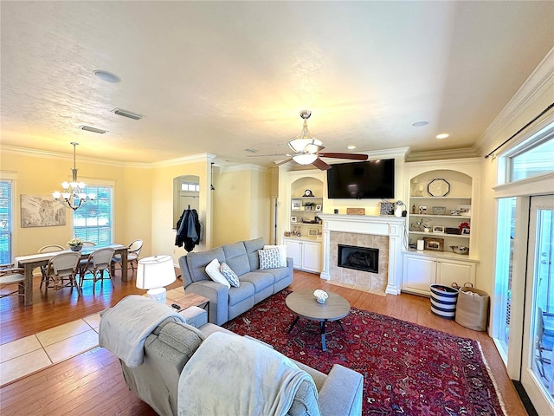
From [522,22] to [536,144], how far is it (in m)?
1.45

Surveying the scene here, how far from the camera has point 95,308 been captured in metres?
3.63

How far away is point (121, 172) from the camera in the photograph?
6367 millimetres

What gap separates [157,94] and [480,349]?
4628mm

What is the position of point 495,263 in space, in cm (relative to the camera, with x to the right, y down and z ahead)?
(281, 71, 298)

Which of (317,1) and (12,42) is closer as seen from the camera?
(317,1)

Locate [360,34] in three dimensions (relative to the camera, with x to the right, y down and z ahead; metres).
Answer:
(0.53, -1.11, 1.48)

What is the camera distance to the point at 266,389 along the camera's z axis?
3.38 ft

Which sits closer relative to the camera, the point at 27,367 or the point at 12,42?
the point at 12,42

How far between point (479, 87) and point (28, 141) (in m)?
6.77

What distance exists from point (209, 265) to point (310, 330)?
1.66 metres

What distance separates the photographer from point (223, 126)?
330cm

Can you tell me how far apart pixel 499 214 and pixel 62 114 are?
564 centimetres

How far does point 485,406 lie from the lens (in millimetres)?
1994

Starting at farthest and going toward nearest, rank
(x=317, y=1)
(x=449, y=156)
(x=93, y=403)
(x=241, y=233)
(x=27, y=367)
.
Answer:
(x=241, y=233) > (x=449, y=156) > (x=27, y=367) > (x=93, y=403) > (x=317, y=1)

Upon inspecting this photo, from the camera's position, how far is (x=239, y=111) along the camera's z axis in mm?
2725

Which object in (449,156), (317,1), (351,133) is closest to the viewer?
(317,1)

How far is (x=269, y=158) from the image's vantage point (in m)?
5.67

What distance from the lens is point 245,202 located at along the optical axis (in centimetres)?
673

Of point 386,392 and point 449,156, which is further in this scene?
point 449,156

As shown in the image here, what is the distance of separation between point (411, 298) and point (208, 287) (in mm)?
3634

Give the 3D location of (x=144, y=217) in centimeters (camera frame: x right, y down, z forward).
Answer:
(-377, 26, 662)

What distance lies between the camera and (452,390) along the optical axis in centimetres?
215
